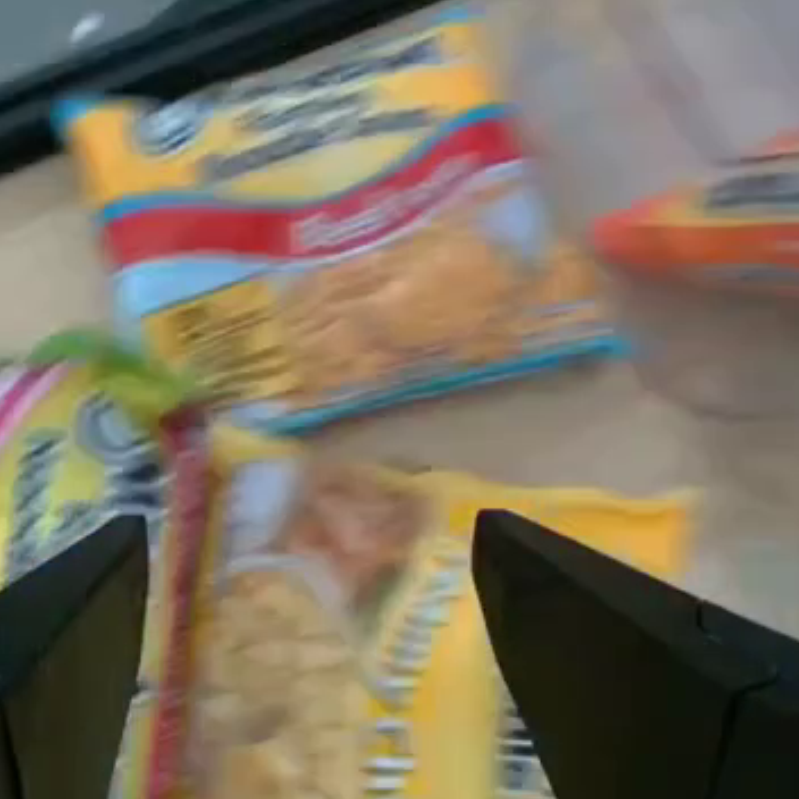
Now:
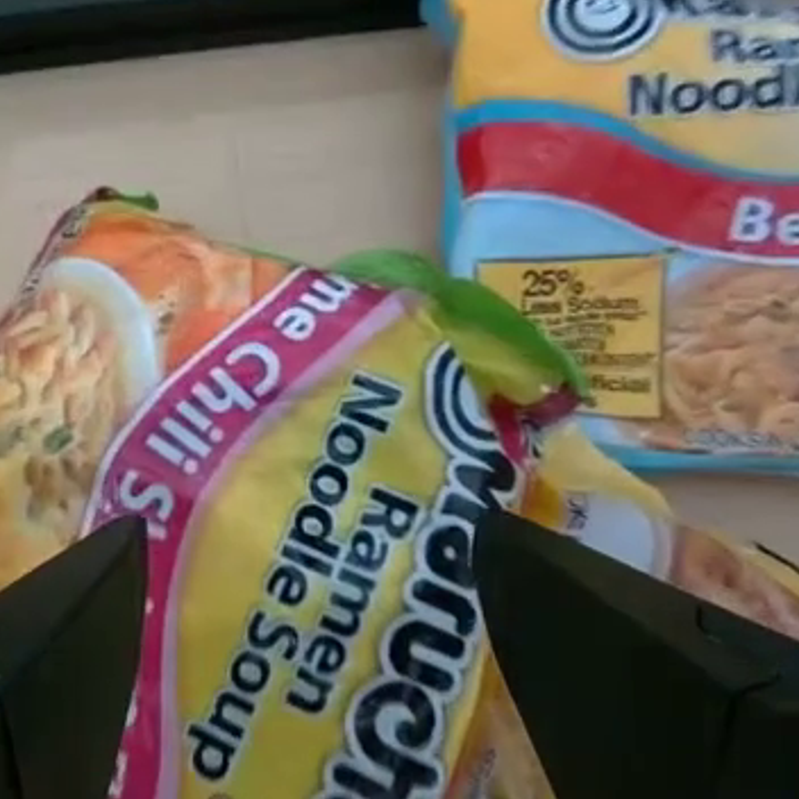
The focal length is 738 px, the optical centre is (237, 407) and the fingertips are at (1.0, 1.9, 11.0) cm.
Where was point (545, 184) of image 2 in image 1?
[165, 250]
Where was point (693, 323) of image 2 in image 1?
[298, 316]
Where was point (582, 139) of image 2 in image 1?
[178, 212]
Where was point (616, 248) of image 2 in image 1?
[229, 279]
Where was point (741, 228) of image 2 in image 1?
[304, 242]
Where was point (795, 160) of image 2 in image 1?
[322, 186]
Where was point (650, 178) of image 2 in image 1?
[233, 225]
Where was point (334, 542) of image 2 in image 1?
[35, 554]
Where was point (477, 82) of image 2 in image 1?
[100, 192]
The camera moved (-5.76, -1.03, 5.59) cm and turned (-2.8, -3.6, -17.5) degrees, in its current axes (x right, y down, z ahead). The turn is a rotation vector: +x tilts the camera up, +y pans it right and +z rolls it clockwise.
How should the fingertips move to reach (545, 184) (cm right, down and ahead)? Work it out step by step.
In image 1: (165, 250)
Lens distortion: small
Corrected for the turn = (165, 250) rotated by (2.8, 3.6, 17.5) degrees = (267, 205)
Parallax in x = 267 − 545 = -278 px
Pixels from centre = 267 − 237 = 30 px
Depth = (focal length × move right − pixels from centre × move ahead) ÷ parallax = (738 × (-5.76) − 30 × 5.59) ÷ (-278) = (-4250.88 − 167.7) ÷ (-278) = -4418.58 ÷ (-278) = 15.9 cm
Right of the camera = (x − centre x) × depth ÷ focal length = (545 − 237) × 15.9 ÷ 738 = 6.6 cm
Down from the camera = (y − centre y) × depth ÷ focal length = (184 − 407) × 15.9 ÷ 738 = -4.8 cm
Offset = (right, down, depth) − fingertips = (6.6, -4.8, 15.9) − (1.0, 1.9, 11.0) = (5.6, -6.7, 4.9) cm
Between the fingers? no
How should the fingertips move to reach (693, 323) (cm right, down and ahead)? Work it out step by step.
In image 1: (298, 316)
Lens distortion: small
Corrected for the turn = (298, 316) rotated by (2.8, 3.6, 17.5) degrees = (375, 309)
Parallax in x = 375 − 693 = -318 px
Pixels from centre = 375 − 237 = 138 px
Depth = (focal length × move right − pixels from centre × move ahead) ÷ parallax = (738 × (-5.76) − 138 × 5.59) ÷ (-318) = (-4250.88 − 771.42) ÷ (-318) = -5022.3 ÷ (-318) = 15.8 cm
Right of the camera = (x − centre x) × depth ÷ focal length = (693 − 237) × 15.8 ÷ 738 = 9.8 cm
Down from the camera = (y − centre y) × depth ÷ focal length = (323 − 407) × 15.8 ÷ 738 = -1.8 cm
Offset = (right, down, depth) − fingertips = (9.8, -1.8, 15.8) − (1.0, 1.9, 11.0) = (8.8, -3.7, 4.8) cm
Between the fingers? no
